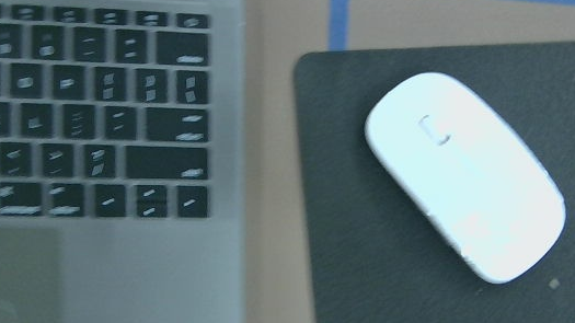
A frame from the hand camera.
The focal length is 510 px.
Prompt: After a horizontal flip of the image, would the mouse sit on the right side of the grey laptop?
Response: no

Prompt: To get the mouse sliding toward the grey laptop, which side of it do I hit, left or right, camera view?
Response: right

